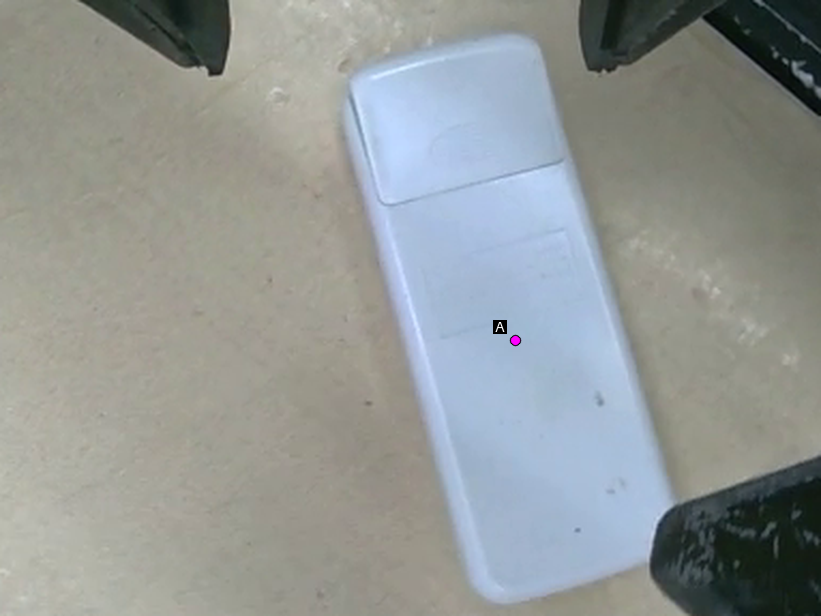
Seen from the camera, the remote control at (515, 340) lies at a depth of 22.7 cm.
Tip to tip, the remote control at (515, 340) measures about 13.3 cm.
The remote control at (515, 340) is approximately 5.3 cm in width.
